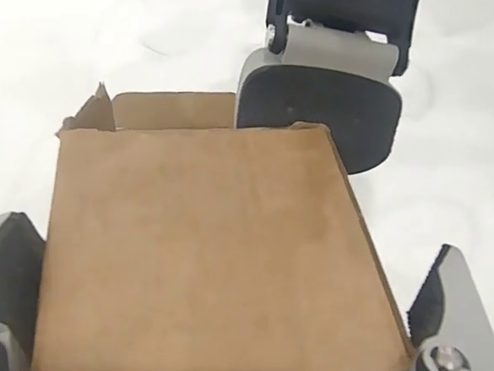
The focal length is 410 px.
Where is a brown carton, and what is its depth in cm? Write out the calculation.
Position in the image: (206, 270)
Opposite edges: (43, 267), (389, 284)
Size in the image = sqrt((389 - 43)^2 + (284 - 267)^2) = 346 px
Actual size ≈ 7.9 cm
Depth = focal length * actual size / size in the image = 410 * 7.9 / 346 = 9.4 cm
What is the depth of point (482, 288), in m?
0.189
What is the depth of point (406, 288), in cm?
18.7
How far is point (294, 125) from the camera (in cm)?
14.0
